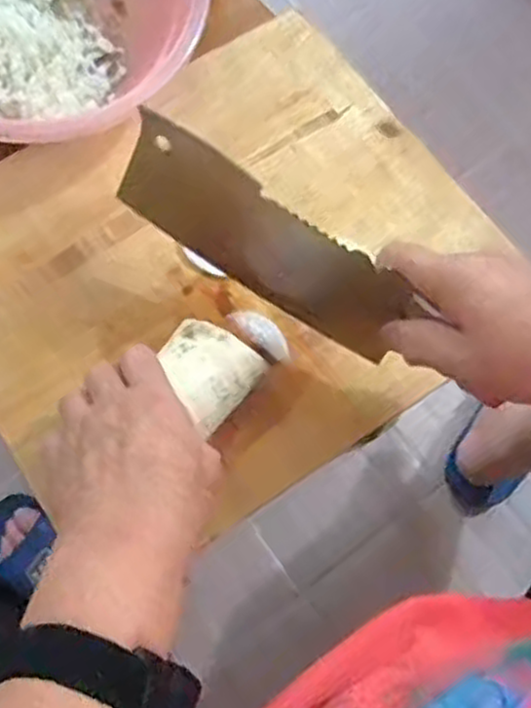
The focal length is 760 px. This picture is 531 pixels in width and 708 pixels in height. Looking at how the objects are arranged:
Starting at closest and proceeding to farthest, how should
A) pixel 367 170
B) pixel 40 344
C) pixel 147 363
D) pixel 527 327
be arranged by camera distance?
1. pixel 527 327
2. pixel 147 363
3. pixel 40 344
4. pixel 367 170

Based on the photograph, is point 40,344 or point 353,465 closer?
point 40,344

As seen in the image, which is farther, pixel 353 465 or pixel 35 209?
pixel 353 465

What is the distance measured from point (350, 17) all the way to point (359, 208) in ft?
2.498

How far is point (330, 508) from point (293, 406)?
0.475 metres

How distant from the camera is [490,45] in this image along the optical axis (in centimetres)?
117.9

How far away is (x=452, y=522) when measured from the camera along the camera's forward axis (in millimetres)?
932

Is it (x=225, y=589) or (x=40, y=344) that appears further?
(x=225, y=589)

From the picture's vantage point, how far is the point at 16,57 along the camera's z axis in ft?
1.662

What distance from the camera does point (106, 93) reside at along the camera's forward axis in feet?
1.812

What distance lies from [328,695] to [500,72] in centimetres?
105.5

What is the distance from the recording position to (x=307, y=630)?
2.950 feet

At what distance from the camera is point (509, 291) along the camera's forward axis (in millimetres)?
367

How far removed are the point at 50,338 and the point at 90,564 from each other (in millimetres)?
213

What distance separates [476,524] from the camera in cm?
92.6

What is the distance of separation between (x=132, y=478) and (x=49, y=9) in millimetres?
377

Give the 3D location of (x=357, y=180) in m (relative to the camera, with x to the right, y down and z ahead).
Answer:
(0.065, -0.125, 0.546)

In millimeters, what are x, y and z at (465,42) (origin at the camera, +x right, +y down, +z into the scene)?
(299, -470, 1154)

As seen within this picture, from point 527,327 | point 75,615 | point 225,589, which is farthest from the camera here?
point 225,589

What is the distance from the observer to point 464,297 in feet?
1.208

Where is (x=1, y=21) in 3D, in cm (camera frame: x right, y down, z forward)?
(-18.1, -22.8, 49.8)

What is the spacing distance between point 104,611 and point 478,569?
70.2 centimetres

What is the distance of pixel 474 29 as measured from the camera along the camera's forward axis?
3.880ft
